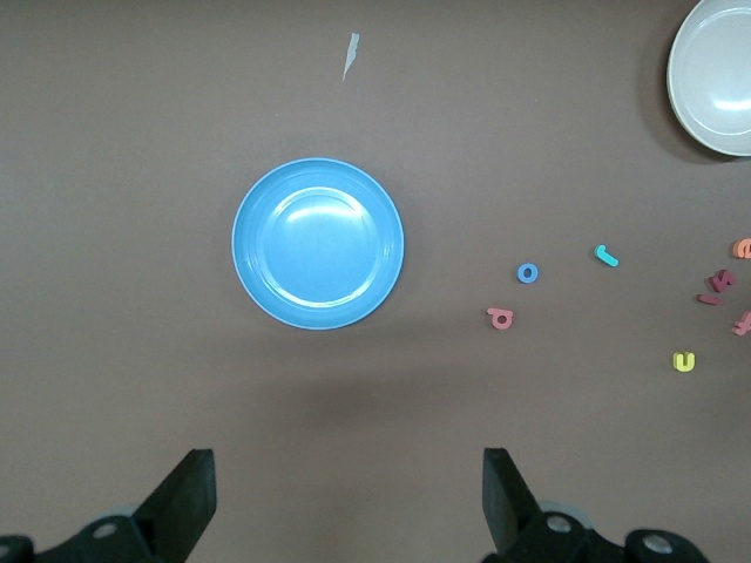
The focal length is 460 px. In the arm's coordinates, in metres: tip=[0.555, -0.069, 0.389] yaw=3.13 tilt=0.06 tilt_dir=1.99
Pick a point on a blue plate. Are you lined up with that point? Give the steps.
Blue plate: at (317, 231)
Where the gripper would land: (362, 292)
Offset right in the image ≈ -0.052 m
Offset up in the image ≈ 0.072 m
Image right, in the arm's axes = (cos(yaw), sin(yaw)) = (cos(3.13), sin(3.13)) = (-1.000, 0.012)
Image up, in the arm's axes = (-sin(yaw), cos(yaw)) = (-0.012, -1.000)
Move = offset right * image right + offset up * image up = -0.052 * (-1.000, 0.012) + 0.072 * (-0.012, -1.000) = (0.051, -0.073) m
Goal = tip + move = (0.555, -0.069) + (0.051, -0.073) = (0.606, -0.142) m
Length of the move = sqrt(0.051^2 + (-0.073)^2) = 0.089 m
Lined up (within 0.02 m)? 0.089 >= 0.02, so no
